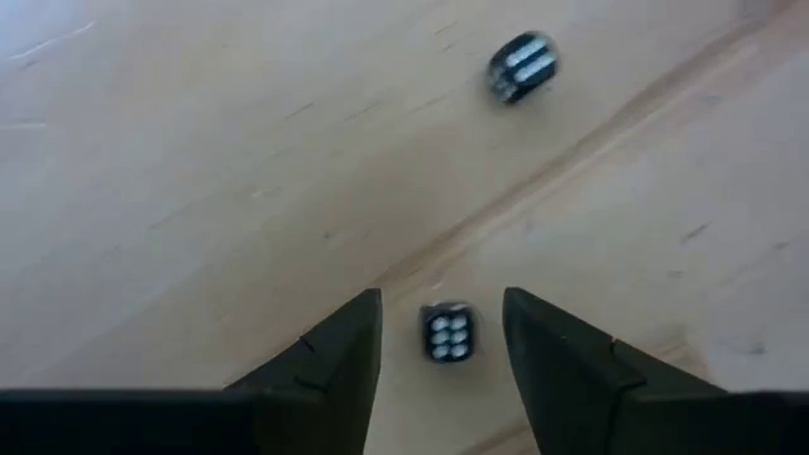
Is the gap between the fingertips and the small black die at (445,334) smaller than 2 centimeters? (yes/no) Yes
